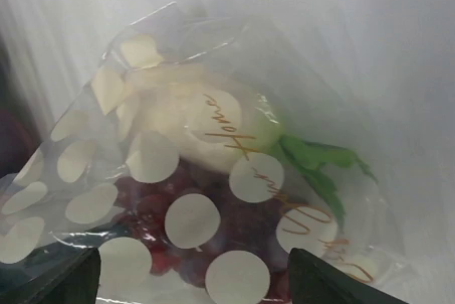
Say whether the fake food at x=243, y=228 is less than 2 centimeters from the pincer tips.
No.
